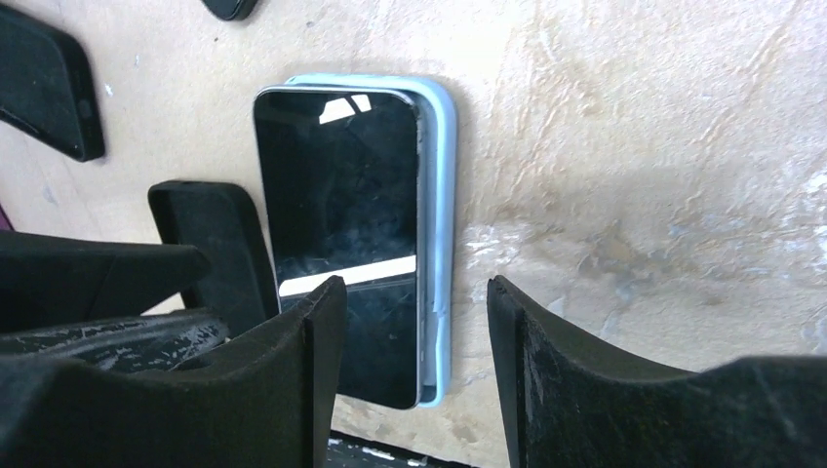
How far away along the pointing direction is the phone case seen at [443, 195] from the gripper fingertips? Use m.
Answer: About 0.030 m
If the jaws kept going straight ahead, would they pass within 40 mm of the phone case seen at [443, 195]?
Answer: Yes
